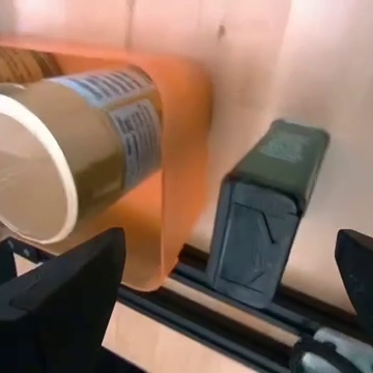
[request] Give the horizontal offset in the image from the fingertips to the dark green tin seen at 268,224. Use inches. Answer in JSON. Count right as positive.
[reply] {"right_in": 0.5}
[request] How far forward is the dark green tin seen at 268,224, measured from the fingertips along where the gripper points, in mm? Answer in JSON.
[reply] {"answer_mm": 14}
